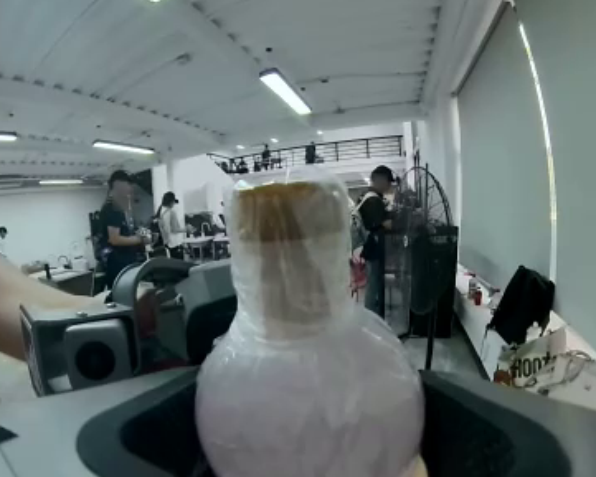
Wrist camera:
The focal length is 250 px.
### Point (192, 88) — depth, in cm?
I'd estimate 291.0 centimeters.

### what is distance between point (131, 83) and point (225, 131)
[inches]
It comes to 93.4 inches.

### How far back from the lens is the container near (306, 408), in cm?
Its depth is about 5.7 centimeters.

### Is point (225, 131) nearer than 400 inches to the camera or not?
Yes

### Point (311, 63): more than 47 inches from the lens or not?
Yes

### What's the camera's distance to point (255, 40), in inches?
84.3 inches.

